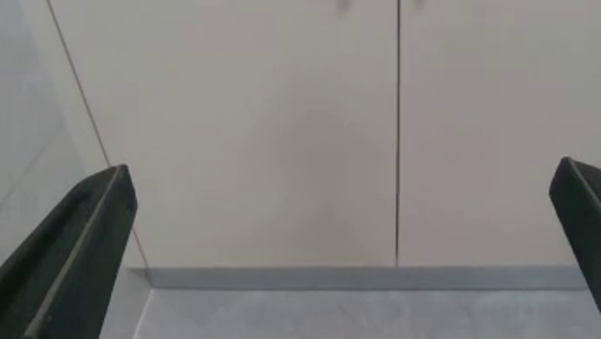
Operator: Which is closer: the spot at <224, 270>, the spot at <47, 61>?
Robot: The spot at <47, 61>
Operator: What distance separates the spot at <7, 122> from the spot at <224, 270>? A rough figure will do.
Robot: ~0.47 m
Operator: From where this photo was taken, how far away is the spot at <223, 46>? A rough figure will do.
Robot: ~0.70 m
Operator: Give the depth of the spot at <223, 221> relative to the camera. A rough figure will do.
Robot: ~0.87 m
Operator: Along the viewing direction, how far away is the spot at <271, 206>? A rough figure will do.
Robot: ~0.85 m
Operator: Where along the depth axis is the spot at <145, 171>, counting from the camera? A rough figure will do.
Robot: ~0.82 m
